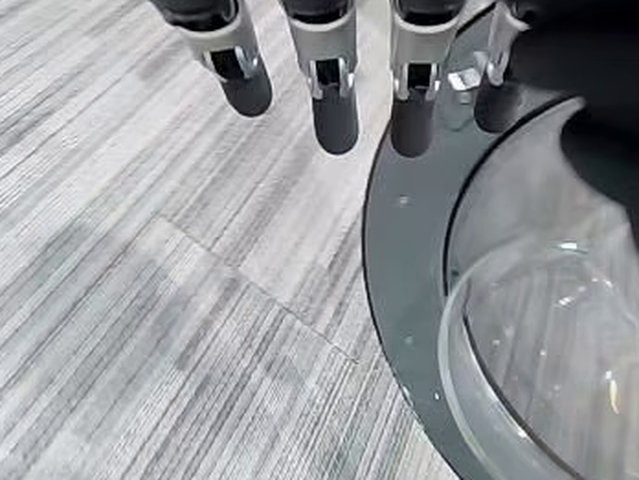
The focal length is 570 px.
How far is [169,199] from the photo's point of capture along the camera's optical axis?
591 mm

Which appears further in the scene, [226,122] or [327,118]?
[226,122]

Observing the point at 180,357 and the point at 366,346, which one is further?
the point at 366,346

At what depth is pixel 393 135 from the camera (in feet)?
0.630

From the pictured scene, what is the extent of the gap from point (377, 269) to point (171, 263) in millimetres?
255

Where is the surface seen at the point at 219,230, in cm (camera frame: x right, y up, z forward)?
(-10.2, 1.0, 60.7)

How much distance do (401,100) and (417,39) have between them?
3.1 cm

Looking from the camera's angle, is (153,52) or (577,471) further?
(153,52)

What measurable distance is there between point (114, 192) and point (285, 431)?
0.929 feet

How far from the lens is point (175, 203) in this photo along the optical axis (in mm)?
591

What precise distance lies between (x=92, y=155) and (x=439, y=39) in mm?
493

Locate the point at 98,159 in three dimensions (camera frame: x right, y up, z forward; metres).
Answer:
(-0.209, 0.078, 0.570)

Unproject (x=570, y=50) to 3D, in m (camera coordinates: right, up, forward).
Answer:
(0.029, 0.022, 0.062)

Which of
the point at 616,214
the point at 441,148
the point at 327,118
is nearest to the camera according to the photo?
the point at 327,118

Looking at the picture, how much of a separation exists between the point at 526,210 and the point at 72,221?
1.336 ft

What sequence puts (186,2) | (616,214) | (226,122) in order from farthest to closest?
(226,122)
(616,214)
(186,2)

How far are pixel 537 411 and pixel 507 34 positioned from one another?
291 millimetres

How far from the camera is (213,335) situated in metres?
0.569

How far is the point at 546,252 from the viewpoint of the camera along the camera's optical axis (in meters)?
0.300

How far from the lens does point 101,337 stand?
0.521m

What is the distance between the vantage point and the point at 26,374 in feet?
1.602

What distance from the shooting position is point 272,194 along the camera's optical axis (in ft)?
2.154

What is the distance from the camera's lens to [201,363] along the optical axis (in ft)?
1.820
